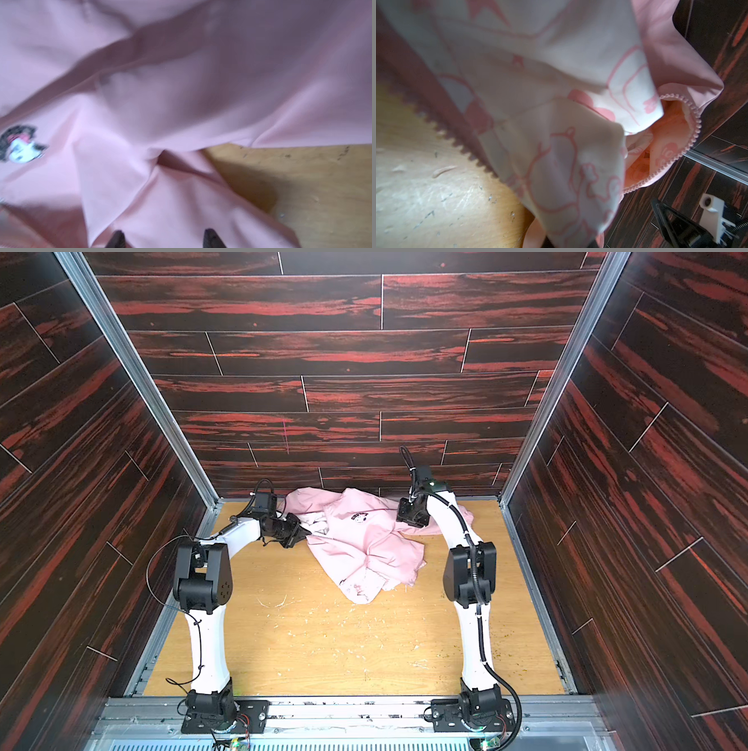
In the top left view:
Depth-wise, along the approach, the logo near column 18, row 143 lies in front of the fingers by 94 mm.
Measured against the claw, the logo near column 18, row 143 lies left.
